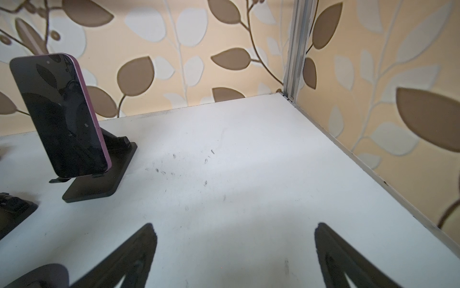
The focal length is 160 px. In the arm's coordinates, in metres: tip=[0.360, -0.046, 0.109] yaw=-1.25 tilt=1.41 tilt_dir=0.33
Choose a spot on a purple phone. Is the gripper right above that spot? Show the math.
Purple phone: pixel (48, 78)
Where the gripper would land: below the picture
Offset right in the picture ≈ -0.222 m
Offset up in the picture ≈ 0.152 m
Picture right, in the arm's axes = (cos(yaw), sin(yaw)) = (cos(-1.25), sin(-1.25)) = (0.315, -0.949)
Picture up, in the arm's axes = (-sin(yaw), cos(yaw)) = (0.949, 0.315)
Move = offset right × picture right + offset up × picture up = -0.222 × (0.315, -0.949) + 0.152 × (0.949, 0.315) = (0.074, 0.259) m
Goal = tip + move = (0.360, -0.046) + (0.074, 0.259) = (0.434, 0.213) m
Length of the move = √(0.074² + 0.259²) = 0.269 m
Lined up (within 0.02 m)? 0.269 ≥ 0.02, so no
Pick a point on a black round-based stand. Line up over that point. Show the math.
Black round-based stand: pixel (88, 187)
Where the gripper would land: below the picture
Offset right in the picture ≈ -0.225 m
Offset up in the picture ≈ 0.112 m
Picture right, in the arm's axes = (cos(yaw), sin(yaw)) = (cos(-1.25), sin(-1.25)) = (0.315, -0.949)
Picture up, in the arm's axes = (-sin(yaw), cos(yaw)) = (0.949, 0.315)
Move = offset right × picture right + offset up × picture up = -0.225 × (0.315, -0.949) + 0.112 × (0.949, 0.315) = (0.035, 0.249) m
Goal = tip + move = (0.360, -0.046) + (0.035, 0.249) = (0.395, 0.203) m
Length of the move = √(0.035² + 0.249²) = 0.251 m
Lined up already (within 0.02 m)? 0.251 ≥ 0.02, so no
